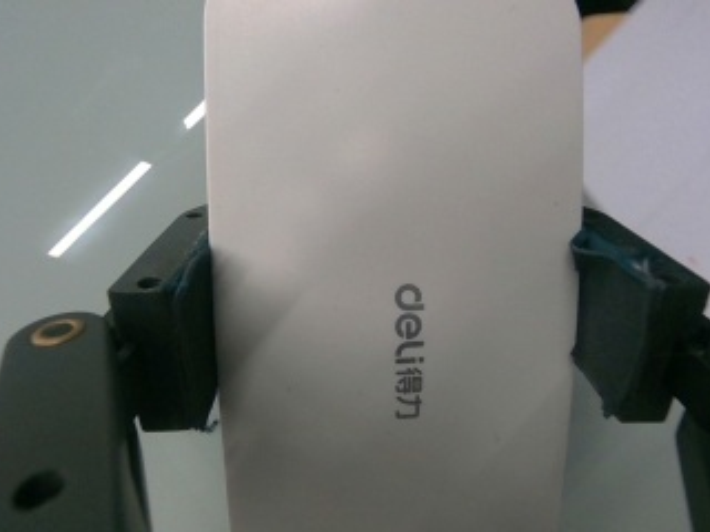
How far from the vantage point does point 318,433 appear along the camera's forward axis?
0.095m

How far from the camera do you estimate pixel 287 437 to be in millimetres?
95

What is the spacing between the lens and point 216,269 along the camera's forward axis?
0.091 meters

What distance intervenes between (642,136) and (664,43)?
0.319 feet

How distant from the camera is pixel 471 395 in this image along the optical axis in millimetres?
95

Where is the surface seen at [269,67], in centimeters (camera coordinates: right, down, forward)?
(-1.6, -3.6, 8.8)

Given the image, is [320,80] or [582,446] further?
[582,446]

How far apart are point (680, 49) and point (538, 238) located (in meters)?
0.332

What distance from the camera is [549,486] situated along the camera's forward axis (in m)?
0.100

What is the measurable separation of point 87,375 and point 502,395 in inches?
2.87

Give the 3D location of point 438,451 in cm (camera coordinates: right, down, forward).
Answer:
(1.7, 3.7, 9.6)

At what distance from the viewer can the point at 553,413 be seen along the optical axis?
97 mm

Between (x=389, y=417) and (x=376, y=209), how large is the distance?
1.61 inches

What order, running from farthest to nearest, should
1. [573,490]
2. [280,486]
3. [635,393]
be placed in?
[573,490]
[280,486]
[635,393]

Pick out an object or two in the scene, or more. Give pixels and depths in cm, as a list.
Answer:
- white eraser block [393,267]: 9.1 cm

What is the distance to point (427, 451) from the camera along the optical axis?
0.316 feet

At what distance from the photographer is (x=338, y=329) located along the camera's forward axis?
3.63 inches

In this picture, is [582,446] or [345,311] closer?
[345,311]
